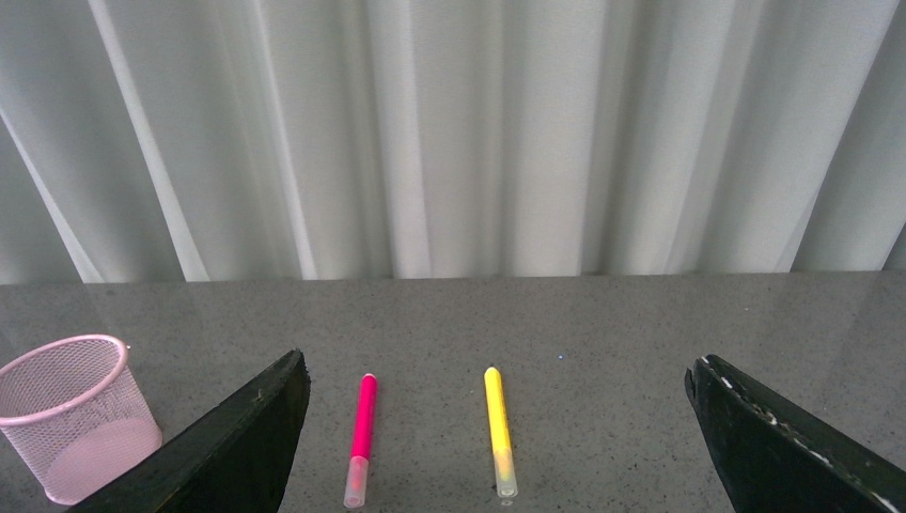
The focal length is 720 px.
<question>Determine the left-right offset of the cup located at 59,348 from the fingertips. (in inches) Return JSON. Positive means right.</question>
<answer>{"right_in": -10.1}</answer>
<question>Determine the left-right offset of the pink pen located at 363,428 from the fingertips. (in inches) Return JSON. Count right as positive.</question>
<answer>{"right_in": -2.8}</answer>
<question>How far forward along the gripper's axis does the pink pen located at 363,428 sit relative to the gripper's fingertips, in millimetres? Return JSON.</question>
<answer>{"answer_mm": 294}</answer>
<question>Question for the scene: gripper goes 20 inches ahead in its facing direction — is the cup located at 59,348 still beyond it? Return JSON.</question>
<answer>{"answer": false}</answer>
